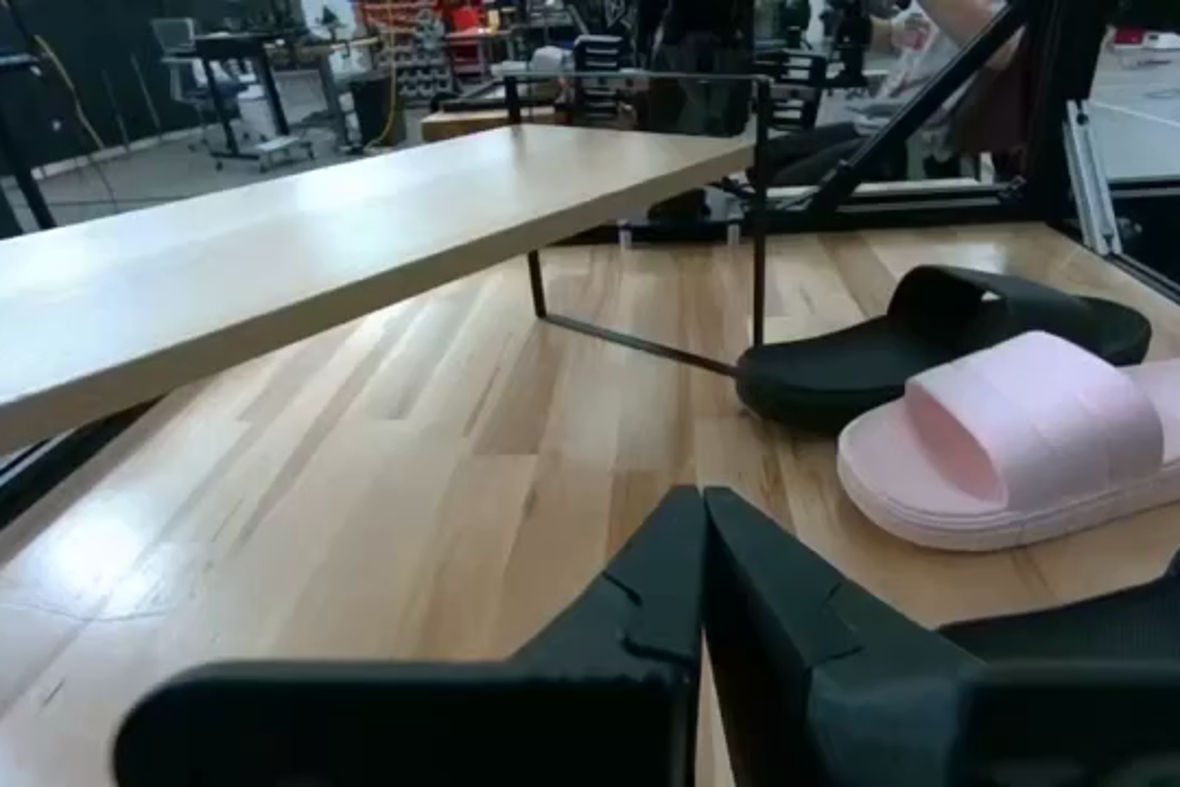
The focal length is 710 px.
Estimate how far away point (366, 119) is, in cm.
522.9
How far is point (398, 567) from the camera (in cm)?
32.6
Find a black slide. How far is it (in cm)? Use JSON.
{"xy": [824, 379], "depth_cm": 39.0}
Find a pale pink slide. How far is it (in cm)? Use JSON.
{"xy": [1032, 444], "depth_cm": 29.7}
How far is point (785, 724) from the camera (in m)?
0.066
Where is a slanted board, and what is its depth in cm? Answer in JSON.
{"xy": [101, 309], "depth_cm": 21.9}
